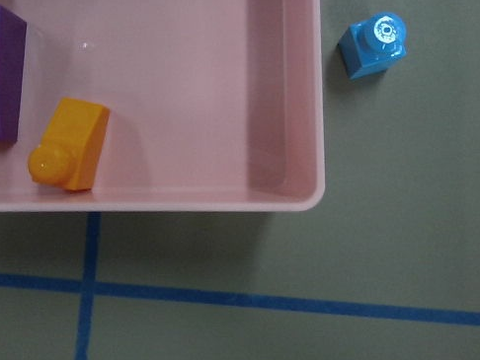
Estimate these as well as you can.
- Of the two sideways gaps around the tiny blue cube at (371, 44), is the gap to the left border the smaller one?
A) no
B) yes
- A
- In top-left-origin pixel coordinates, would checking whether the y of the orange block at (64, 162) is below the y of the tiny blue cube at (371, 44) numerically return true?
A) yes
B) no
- B
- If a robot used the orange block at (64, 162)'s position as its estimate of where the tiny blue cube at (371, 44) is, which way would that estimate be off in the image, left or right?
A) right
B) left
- B
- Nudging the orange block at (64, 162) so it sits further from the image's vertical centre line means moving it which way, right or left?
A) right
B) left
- B
